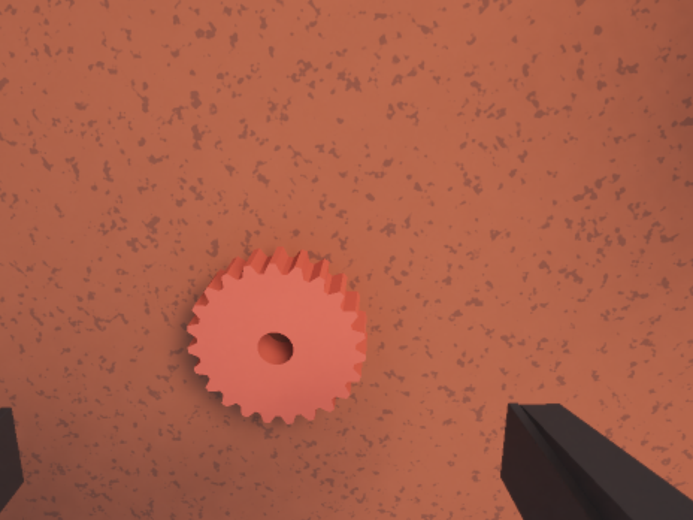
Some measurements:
Where along the depth axis is the point at (x=638, y=175), counting from the camera? Answer: About 17.2 cm
The point at (x=453, y=375) vs the point at (x=294, y=96), which is nearer the lens? Answer: The point at (x=294, y=96)
Would you say the point at (x=321, y=459) is behind the gear at (x=287, y=311), depth-wise, from the camera's view? Answer: Yes
Which is further off, the point at (x=206, y=20) or the point at (x=524, y=432)? Answer: The point at (x=206, y=20)
Is the point at (x=290, y=218) nearer than 30 cm to the camera or not? Answer: Yes
